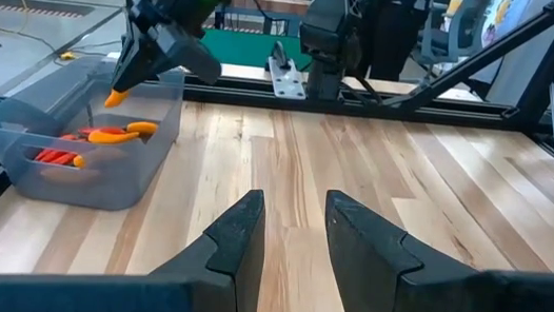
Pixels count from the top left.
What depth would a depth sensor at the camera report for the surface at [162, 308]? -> 36 millimeters
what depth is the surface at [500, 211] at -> 410 millimeters
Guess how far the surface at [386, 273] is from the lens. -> 65 millimeters
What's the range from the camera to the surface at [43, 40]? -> 2966 millimeters
